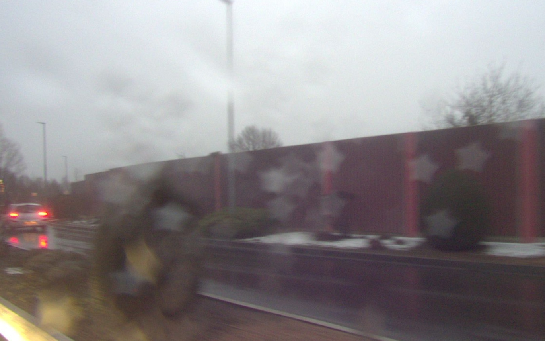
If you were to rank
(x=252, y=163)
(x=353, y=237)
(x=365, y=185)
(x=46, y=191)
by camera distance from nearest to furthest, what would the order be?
(x=353, y=237) < (x=365, y=185) < (x=252, y=163) < (x=46, y=191)

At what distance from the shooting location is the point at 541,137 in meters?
8.98

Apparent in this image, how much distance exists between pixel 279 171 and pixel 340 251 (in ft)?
14.5

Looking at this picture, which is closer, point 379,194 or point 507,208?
point 507,208

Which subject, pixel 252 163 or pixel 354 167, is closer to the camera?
pixel 354 167

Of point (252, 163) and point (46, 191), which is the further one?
point (46, 191)

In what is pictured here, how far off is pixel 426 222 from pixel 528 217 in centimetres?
252

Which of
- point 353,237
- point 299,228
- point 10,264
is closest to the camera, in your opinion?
point 10,264

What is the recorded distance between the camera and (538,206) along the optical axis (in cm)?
898

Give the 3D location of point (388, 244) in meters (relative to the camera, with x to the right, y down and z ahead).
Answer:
(2.85, 1.77, 9.45)

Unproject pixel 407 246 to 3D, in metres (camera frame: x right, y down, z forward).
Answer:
(3.28, 1.79, 9.28)

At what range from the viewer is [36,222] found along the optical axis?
2116cm

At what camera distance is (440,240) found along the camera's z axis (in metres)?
8.60

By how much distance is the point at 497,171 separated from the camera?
9599 millimetres

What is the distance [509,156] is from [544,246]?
2.27 m

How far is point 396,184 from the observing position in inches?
450

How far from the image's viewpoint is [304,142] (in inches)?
546

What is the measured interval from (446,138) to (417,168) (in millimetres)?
1099

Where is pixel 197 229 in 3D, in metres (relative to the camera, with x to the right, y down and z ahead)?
(-0.84, 0.65, 4.58)

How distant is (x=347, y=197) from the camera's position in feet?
36.4

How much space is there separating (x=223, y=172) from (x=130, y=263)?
7611 mm

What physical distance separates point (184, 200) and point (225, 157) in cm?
1238

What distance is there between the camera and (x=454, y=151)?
10.3 m
